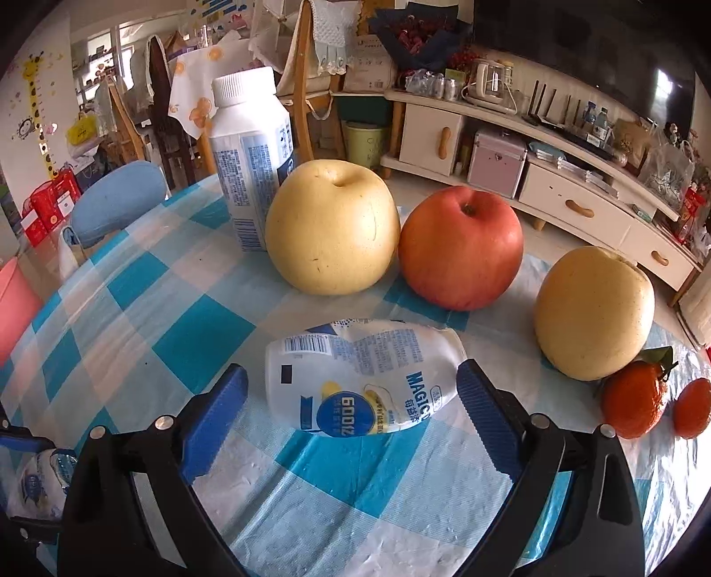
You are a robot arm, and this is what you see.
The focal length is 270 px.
<question>I need the width of the yellow apple located at column 332, row 233. I need it in cm. Round it.</question>
<answer>7</answer>
<question>How far away from the viewer does the yellow apple located at column 332, row 233 sit? I need it in cm. Round it.</question>
<answer>13</answer>
